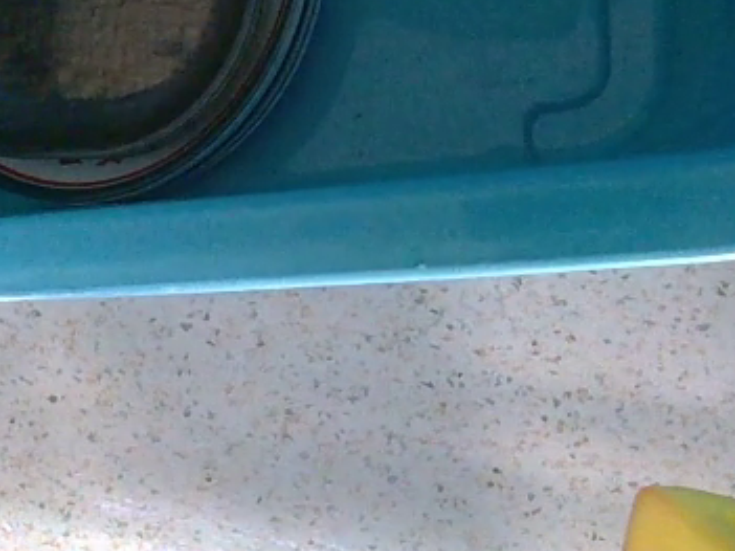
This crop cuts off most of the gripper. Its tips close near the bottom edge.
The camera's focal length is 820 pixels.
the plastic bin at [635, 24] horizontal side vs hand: right
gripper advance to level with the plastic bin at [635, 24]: 20.3 centimetres
